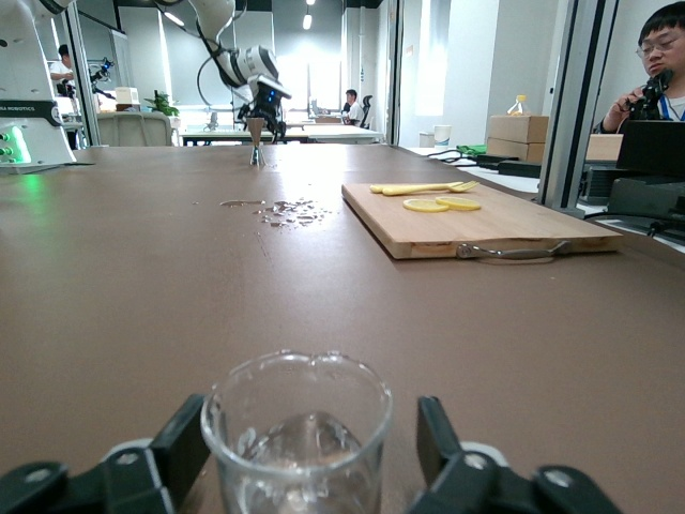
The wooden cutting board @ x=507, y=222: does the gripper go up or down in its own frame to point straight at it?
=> You'd move up.
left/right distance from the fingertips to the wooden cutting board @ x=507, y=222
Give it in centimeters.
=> Best guess: 19.3 cm right.
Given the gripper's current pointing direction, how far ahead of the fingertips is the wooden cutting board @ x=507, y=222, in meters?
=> Close to 0.299 m.
